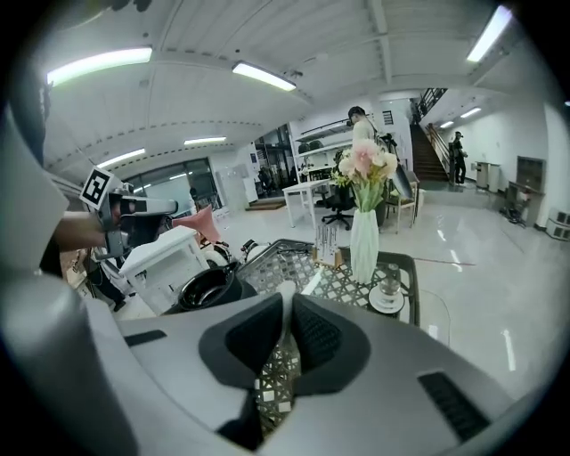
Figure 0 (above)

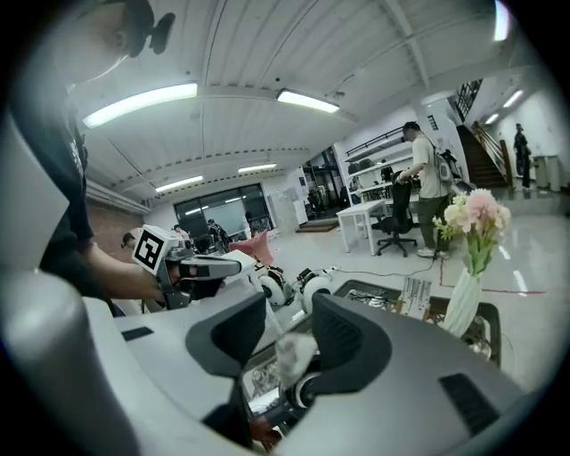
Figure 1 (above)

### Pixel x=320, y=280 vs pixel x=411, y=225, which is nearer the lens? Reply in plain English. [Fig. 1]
Looking at pixel x=320, y=280 and pixel x=411, y=225, what sits nearer the lens is pixel x=320, y=280.

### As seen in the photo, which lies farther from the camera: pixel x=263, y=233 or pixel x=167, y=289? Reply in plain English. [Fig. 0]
In terms of distance to the camera, between pixel x=263, y=233 and pixel x=167, y=289 the larger belongs to pixel x=263, y=233.

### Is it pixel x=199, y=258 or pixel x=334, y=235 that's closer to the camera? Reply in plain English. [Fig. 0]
For pixel x=199, y=258 versus pixel x=334, y=235, closer to the camera is pixel x=334, y=235.

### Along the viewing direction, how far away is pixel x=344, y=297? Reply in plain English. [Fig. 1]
The range from the camera to pixel x=344, y=297 is 51.6 cm.

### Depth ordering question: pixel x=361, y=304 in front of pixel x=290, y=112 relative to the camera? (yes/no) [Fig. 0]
yes

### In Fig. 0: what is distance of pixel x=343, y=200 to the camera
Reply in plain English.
Pixel x=343, y=200 is at a depth of 186.4 cm.

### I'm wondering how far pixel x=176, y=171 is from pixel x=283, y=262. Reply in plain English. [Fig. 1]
The straight-line distance between pixel x=283, y=262 and pixel x=176, y=171 is 320.5 cm.

